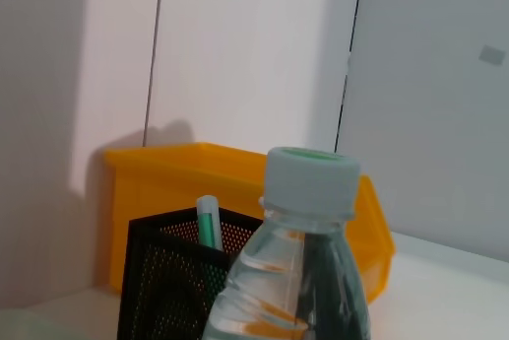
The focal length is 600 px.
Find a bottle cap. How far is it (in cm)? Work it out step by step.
Pixel: (308, 181)
Edges: (265, 176), (357, 189)
Size in pixels = √((357 − 265)² + (189 − 176)²) = 93 px
True size ≈ 2.9 cm
Distance from the camera = focal length × true size ÷ size in pixels = 600 × 2.9 ÷ 93 = 18.7 cm
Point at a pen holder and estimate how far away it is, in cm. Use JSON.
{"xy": [174, 275], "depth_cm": 32.6}
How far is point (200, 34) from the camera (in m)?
0.588
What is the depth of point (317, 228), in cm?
17.9
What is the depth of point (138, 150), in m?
0.524
